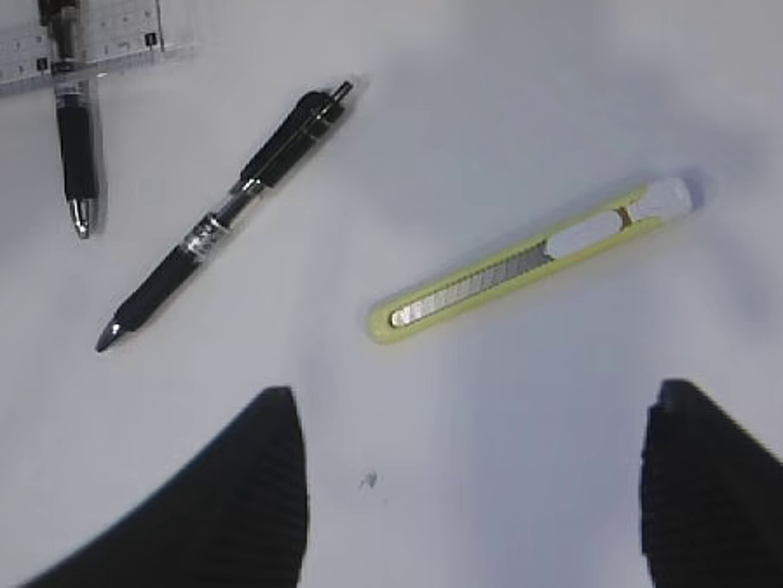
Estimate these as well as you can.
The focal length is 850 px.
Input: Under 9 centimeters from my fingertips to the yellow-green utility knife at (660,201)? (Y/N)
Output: N
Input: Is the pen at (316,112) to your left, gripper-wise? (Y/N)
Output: Y
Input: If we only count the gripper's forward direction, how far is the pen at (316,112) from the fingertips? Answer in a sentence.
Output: In the gripper's forward direction, the gap from the tips to the pen at (316,112) measures 22 centimeters.
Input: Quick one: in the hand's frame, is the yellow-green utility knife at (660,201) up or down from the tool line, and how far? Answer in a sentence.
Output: In the end effector's frame, the vertical correction needed to align with the yellow-green utility knife at (660,201) is 4 centimeters down.
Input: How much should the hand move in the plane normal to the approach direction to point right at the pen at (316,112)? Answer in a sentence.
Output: The in-plane displacement from the gripper axis to the pen at (316,112) amounts to 5 centimeters left and 2 centimeters down.
